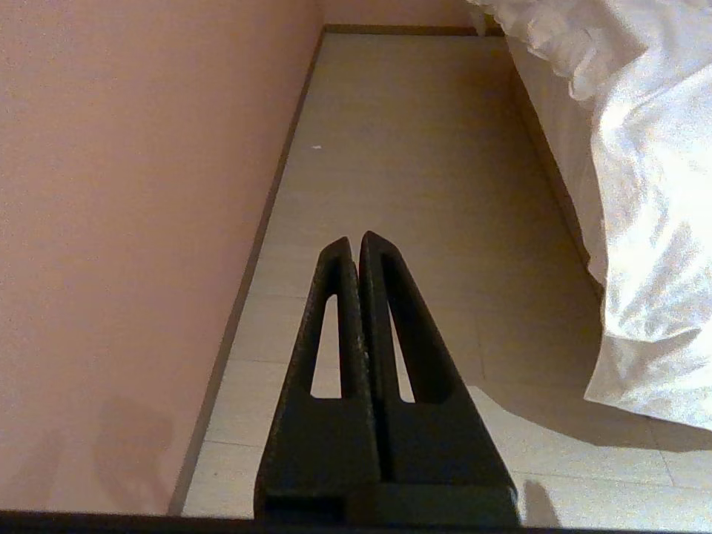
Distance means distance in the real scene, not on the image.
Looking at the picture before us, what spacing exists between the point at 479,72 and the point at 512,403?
1510 mm

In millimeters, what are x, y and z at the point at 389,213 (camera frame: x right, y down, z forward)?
(90, -148, 1370)

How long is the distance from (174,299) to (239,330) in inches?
13.74

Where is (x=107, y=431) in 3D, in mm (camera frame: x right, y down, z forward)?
(-295, 195, 542)

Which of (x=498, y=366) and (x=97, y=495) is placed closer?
(x=97, y=495)

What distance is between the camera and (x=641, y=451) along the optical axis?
90.9 cm

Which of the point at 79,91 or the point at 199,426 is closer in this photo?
the point at 79,91

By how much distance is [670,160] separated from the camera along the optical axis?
60.6cm

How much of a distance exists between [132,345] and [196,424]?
1.016 ft

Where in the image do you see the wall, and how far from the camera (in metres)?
[61,185], 0.427 metres

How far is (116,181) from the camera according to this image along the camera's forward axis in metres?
0.524

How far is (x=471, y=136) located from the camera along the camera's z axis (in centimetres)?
167.3

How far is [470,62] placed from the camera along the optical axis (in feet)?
6.872

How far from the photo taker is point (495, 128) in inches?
67.18

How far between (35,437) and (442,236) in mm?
1063

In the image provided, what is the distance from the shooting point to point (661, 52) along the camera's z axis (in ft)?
2.308

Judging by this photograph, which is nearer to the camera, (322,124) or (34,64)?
(34,64)

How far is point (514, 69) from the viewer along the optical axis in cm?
201.9
